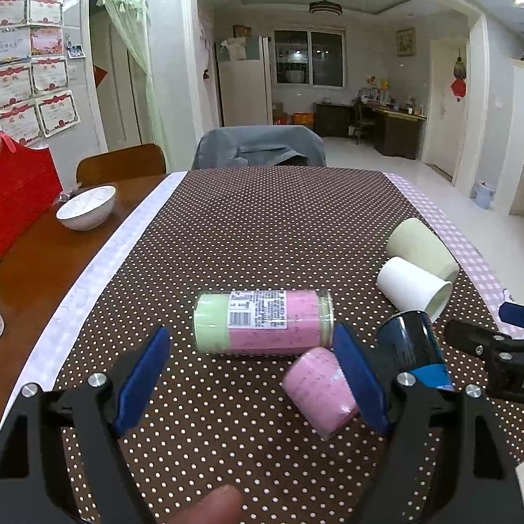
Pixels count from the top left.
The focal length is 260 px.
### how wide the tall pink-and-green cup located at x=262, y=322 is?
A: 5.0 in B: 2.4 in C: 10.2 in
B

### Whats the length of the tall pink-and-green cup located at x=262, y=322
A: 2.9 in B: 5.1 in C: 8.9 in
B

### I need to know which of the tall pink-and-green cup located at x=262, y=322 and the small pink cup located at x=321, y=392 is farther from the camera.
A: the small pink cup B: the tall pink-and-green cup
B

